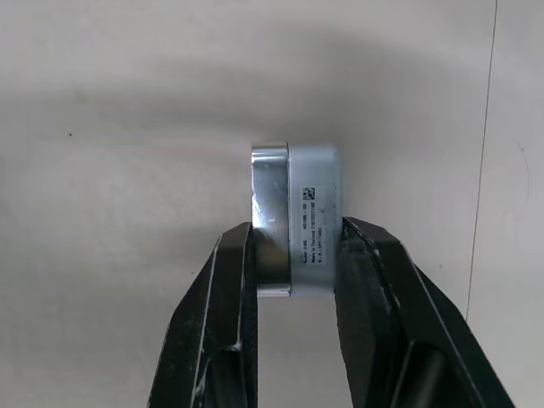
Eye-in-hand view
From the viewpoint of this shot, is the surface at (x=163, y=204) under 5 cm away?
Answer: No
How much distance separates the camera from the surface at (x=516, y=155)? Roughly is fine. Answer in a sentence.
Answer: The surface at (x=516, y=155) sits about 18 cm away.
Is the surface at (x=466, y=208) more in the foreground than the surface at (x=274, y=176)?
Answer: No
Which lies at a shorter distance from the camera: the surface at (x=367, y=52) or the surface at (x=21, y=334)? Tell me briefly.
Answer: The surface at (x=21, y=334).
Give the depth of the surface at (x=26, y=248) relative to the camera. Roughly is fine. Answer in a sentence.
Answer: Its depth is about 10 cm.
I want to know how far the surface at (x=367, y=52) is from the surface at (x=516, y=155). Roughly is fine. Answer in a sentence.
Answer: I'd say 10 cm.
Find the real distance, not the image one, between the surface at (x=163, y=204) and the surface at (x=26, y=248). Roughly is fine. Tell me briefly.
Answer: About 4 cm apart.
